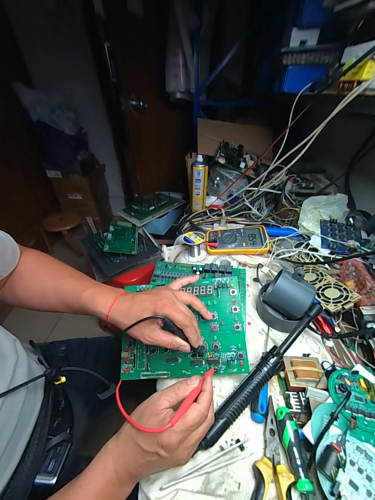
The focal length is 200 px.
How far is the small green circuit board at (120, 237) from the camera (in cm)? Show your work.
Edge pixels: (103, 236), (138, 236)
True span ≈ 14.2 cm
Span in the image = 138 - 103 = 35 px
Distance = focal length · true span / span in the image = 200 · 14.2 / 35 = 81.1 cm
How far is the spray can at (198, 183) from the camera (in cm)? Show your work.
Edge pixels: (199, 153), (199, 211)
True span ≈ 22.1 cm
Span in the image = 211 - 153 = 58 px
Distance = focal length · true span / span in the image = 200 · 22.1 / 58 = 76.2 cm
